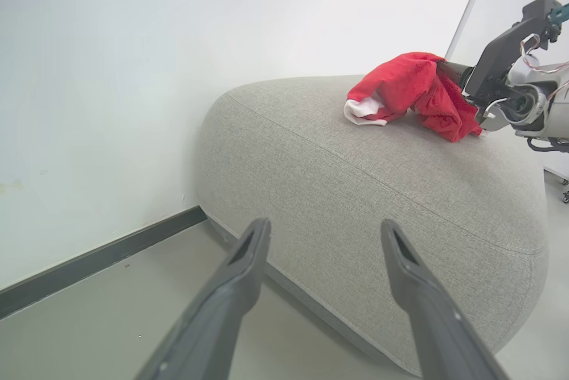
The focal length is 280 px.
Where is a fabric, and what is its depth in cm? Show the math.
Position in the image: (312, 172)
Edges: (196, 155), (543, 283)
Apparent size = sqrt((543 - 196)**2 + (283 - 155)**2) = 370 px
True size ~ 51.5 cm
Depth = focal length * true size / apparent size = 280 * 51.5 / 370 = 39.0 cm
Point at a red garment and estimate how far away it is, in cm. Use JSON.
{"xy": [405, 84], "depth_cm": 38.4}
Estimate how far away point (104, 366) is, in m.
0.37
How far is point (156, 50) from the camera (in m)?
0.39
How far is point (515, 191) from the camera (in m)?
0.35
